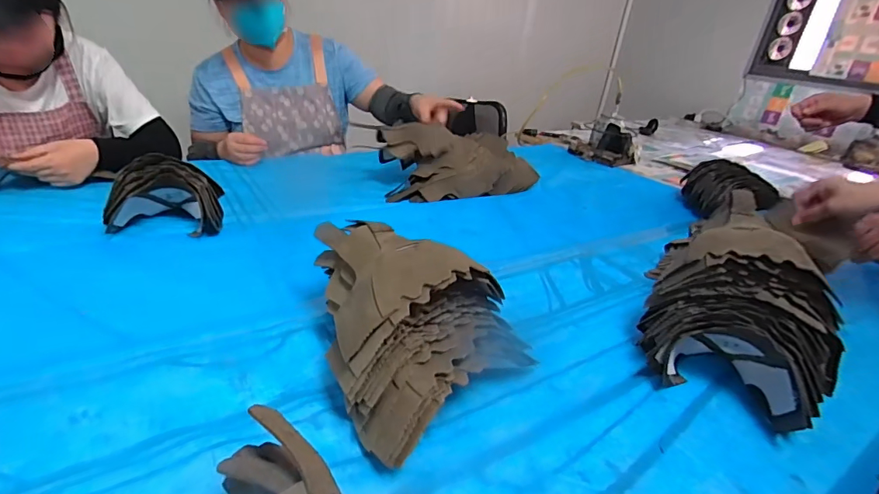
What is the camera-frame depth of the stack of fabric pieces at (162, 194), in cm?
71.6
